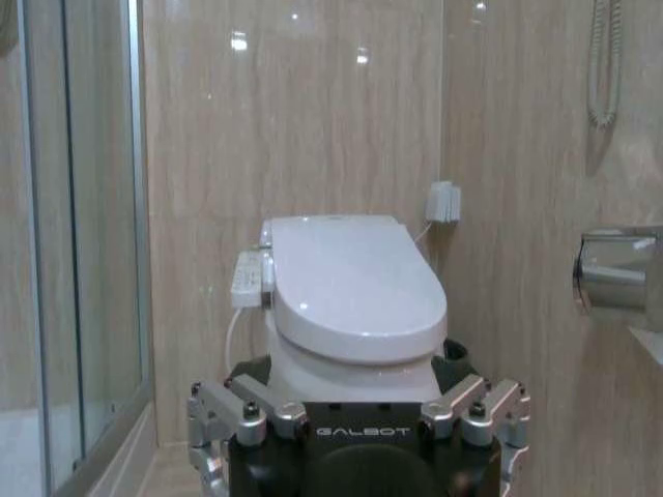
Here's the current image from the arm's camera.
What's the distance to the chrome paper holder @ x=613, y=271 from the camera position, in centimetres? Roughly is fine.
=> Maybe 57 cm.
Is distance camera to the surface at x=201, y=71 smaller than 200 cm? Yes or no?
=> Yes.
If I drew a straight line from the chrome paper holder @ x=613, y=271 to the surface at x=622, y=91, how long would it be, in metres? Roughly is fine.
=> The distance is about 0.28 m.
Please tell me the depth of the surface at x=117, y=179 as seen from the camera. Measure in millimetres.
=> Maybe 1012 mm.
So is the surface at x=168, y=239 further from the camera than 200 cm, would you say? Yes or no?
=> No.
